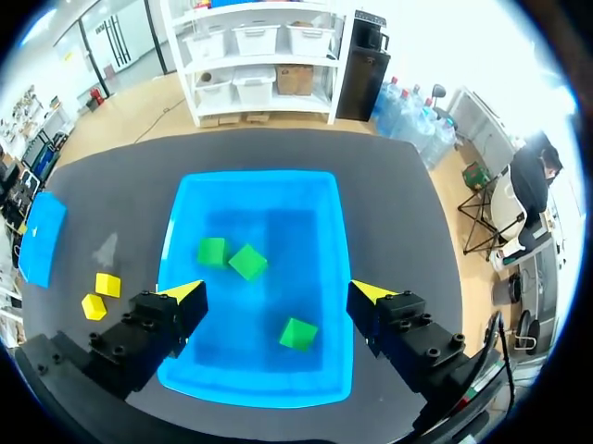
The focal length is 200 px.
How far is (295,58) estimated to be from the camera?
946mm

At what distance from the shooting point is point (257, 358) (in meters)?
0.174

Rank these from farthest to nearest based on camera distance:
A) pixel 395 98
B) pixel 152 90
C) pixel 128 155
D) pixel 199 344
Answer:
pixel 152 90 → pixel 395 98 → pixel 128 155 → pixel 199 344

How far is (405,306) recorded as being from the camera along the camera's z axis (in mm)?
68

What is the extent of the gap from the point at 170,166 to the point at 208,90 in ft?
3.996

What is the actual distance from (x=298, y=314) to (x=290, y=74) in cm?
151.9

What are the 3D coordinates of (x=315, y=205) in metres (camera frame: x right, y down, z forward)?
(0.039, -0.013, 0.248)

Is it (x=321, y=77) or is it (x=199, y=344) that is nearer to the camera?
(x=199, y=344)

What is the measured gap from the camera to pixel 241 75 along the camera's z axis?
1.137 metres

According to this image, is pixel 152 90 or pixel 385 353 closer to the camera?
pixel 385 353

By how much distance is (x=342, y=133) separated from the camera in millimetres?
339

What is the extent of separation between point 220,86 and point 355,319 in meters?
1.492

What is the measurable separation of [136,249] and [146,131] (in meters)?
1.869

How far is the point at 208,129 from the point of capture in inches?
55.14

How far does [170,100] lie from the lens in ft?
5.468

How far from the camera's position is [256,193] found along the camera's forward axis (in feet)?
0.728

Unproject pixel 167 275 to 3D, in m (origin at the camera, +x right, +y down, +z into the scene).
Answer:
(-0.109, 0.056, 0.153)

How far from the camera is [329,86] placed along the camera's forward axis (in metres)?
1.333

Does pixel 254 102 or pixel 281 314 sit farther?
pixel 254 102

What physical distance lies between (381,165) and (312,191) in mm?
175

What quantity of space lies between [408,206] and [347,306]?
0.234 meters

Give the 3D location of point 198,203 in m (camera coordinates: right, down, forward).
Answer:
(-0.106, -0.016, 0.225)

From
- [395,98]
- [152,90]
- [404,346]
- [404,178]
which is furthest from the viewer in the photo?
[152,90]
